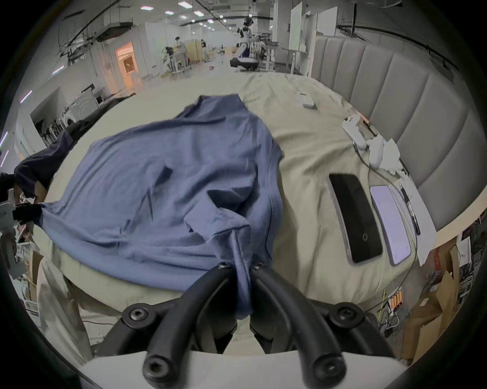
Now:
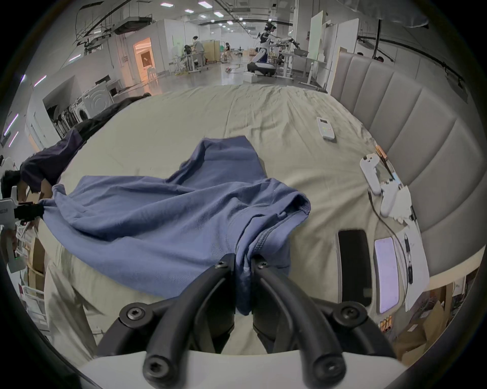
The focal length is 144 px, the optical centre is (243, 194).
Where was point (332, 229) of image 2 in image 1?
[322, 174]
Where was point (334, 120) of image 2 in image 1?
[314, 94]
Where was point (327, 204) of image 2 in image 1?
[312, 152]
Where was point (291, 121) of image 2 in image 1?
[272, 96]
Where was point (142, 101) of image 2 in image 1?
[129, 99]
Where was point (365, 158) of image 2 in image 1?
[346, 119]
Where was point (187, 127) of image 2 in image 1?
[173, 109]
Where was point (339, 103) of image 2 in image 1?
[319, 82]
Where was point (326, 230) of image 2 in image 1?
[316, 175]
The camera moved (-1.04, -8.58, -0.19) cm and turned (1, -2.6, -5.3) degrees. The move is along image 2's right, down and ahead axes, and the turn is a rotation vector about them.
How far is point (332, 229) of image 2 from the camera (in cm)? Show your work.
Same point in image 1: (322, 174)
Lens distortion: too large to triangulate
Estimated depth ≈ 23.2 cm
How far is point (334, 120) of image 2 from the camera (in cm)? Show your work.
Same point in image 1: (314, 94)
Lens distortion: too large to triangulate
Estimated depth ≈ 47.2 cm
